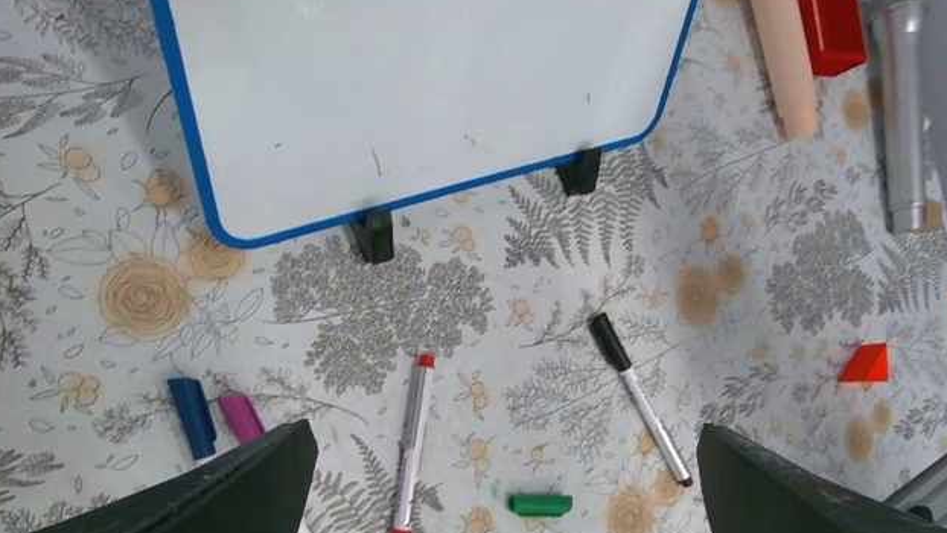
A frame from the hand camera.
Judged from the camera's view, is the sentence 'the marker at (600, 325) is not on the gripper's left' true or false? true
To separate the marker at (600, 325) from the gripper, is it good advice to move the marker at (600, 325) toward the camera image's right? yes
